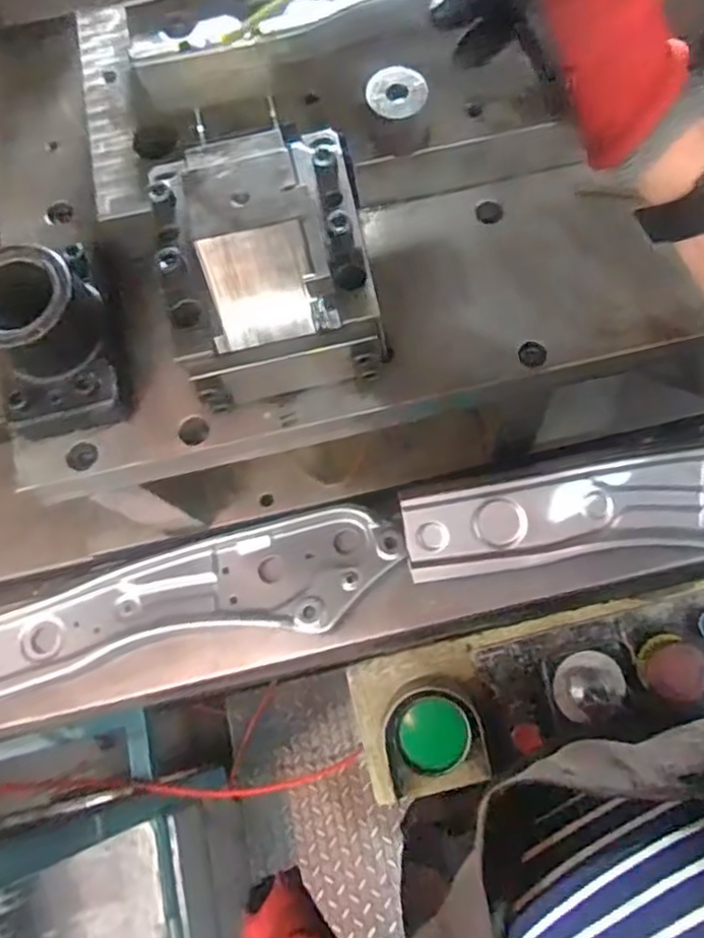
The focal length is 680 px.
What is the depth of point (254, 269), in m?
0.392
